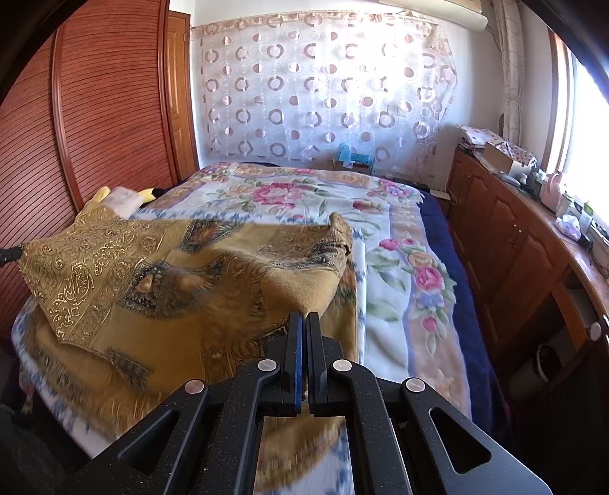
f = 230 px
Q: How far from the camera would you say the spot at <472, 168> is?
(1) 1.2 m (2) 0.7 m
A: 1
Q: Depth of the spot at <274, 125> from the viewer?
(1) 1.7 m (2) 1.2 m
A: 1
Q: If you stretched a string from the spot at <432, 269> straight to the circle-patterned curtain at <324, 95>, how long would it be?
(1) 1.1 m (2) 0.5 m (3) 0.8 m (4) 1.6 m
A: 4
